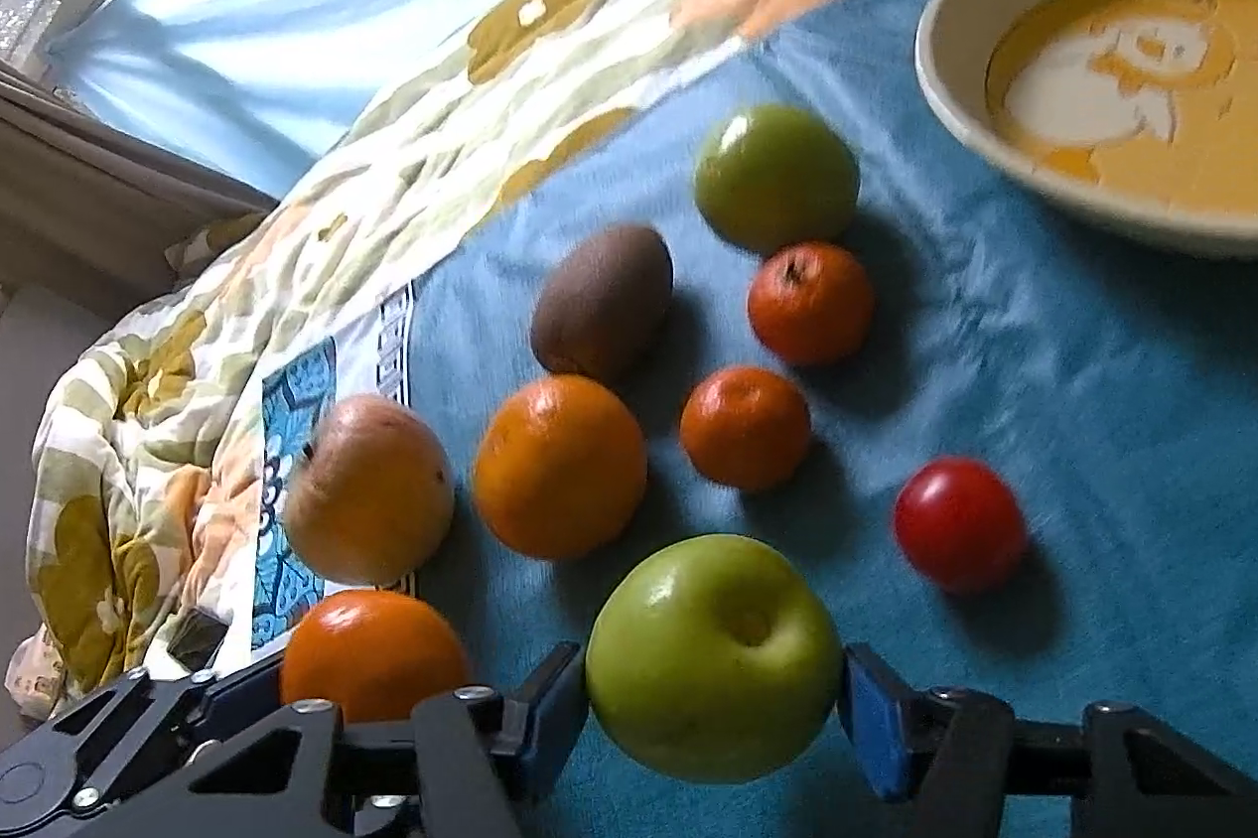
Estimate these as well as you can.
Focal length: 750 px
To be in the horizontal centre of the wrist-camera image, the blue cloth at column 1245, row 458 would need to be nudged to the left.
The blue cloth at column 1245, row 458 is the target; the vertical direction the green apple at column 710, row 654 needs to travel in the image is up.
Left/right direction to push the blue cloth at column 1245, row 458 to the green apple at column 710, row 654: left.
